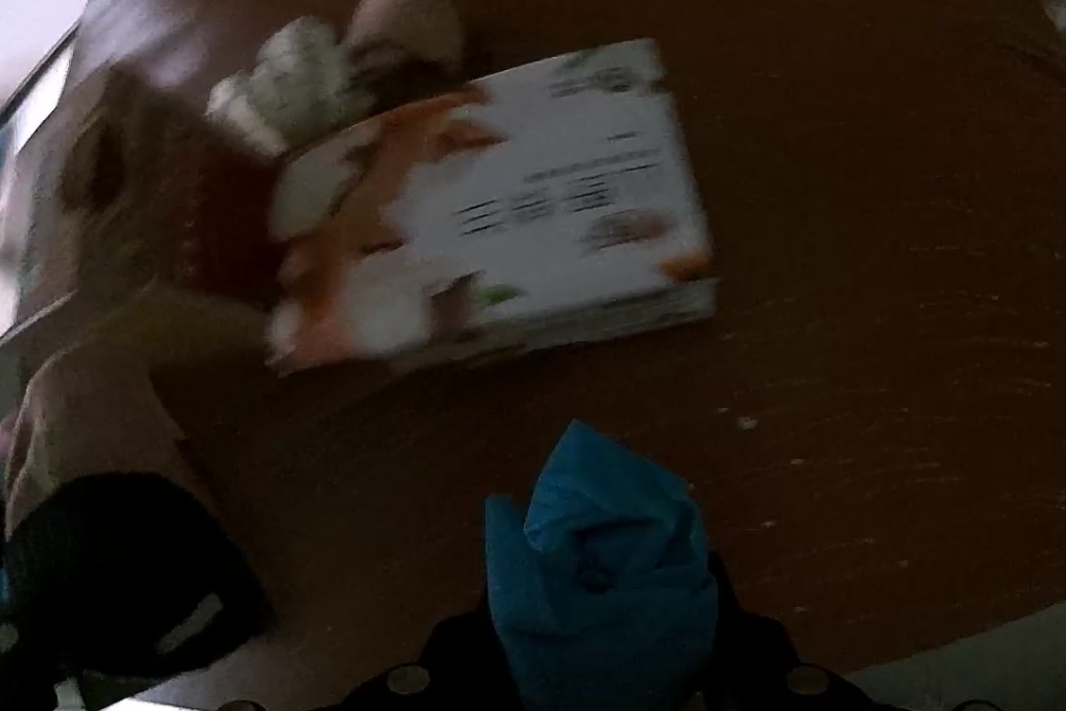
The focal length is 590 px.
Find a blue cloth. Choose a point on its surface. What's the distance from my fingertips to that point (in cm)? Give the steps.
Where the fingertips would meet: at (613, 570), depth ≈ 12.9 cm
Blue cloth: at (600, 585), depth ≈ 9.0 cm
Forward = object depth − fingertip depth = 9.0 − 12.9 = -3.9 cm
Right of the fingertips ≈ -0.2 cm
Down from the fingertips ≈ -0.8 cm
Straight-line distance = √(forward² + right² + down²) = √((-3.9)² + (-0.2)² + (-0.8)²) = 4.0 cm
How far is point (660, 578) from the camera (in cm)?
8.8
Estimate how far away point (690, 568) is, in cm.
8.9
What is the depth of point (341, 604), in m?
0.253
